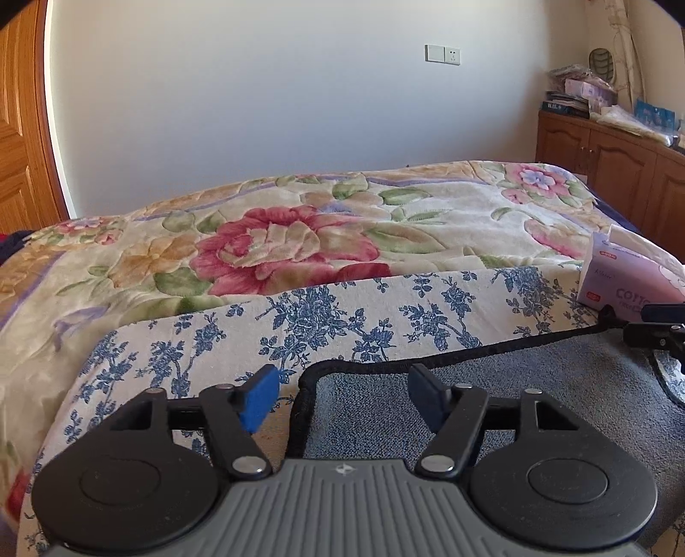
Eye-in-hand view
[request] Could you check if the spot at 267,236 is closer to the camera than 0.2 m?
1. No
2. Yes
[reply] 1
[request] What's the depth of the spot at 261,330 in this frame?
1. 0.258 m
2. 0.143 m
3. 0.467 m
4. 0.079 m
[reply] 1
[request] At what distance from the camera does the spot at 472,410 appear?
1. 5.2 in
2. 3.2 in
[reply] 2
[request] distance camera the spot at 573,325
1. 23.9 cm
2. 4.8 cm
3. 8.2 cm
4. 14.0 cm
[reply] 1
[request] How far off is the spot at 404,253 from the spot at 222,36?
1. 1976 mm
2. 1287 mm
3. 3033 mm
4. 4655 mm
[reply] 2
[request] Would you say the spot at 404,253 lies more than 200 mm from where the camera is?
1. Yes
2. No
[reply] 1
